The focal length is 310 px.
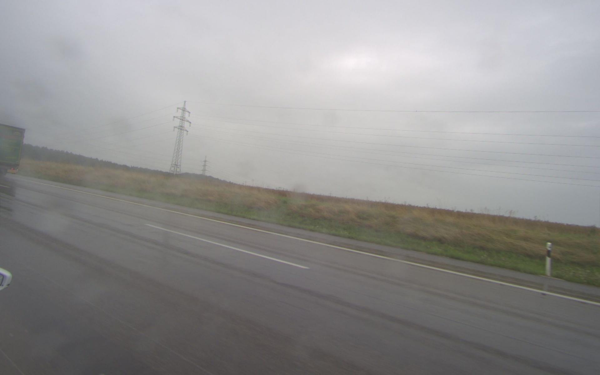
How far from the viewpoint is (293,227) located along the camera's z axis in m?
15.6

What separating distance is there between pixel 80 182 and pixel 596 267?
36.4 meters

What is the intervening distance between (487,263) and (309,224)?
30.1 feet

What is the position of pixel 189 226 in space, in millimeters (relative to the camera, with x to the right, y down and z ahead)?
(-3895, 1025, 10725)

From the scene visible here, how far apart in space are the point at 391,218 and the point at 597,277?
28.8 feet

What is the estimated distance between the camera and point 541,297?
22.7ft

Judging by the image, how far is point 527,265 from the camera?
38.1 feet

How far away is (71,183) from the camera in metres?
28.9

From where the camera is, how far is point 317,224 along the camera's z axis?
17949 mm

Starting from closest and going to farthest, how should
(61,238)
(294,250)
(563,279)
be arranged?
(61,238) < (294,250) < (563,279)

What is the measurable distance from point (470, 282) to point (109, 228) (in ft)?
30.6

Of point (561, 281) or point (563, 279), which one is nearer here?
point (561, 281)

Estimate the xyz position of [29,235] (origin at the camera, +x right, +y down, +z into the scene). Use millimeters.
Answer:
(-5502, 770, 6246)

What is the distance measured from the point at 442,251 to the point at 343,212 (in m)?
7.39

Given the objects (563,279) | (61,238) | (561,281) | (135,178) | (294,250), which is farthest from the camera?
(135,178)

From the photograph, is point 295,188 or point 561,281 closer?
point 561,281

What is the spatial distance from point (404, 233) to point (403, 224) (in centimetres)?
84

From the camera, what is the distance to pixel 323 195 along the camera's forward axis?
26710 millimetres

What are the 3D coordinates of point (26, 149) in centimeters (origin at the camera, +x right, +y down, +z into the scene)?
(-2121, -342, 2379)

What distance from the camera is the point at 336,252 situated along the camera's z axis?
9.17 meters

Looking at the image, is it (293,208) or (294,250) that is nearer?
(294,250)

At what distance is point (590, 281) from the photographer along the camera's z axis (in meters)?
10.1

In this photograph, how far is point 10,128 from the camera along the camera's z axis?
75.5 ft
